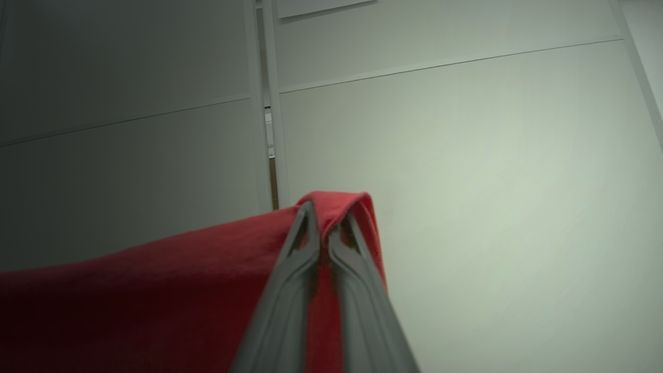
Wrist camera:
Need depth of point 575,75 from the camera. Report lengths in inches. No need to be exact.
32

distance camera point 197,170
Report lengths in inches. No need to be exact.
32

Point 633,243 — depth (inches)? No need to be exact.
29

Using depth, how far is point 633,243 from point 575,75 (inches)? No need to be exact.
17

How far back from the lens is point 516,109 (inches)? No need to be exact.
32

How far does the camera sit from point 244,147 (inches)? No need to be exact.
32

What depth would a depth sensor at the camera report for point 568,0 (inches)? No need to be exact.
33

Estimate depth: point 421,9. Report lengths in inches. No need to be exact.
35

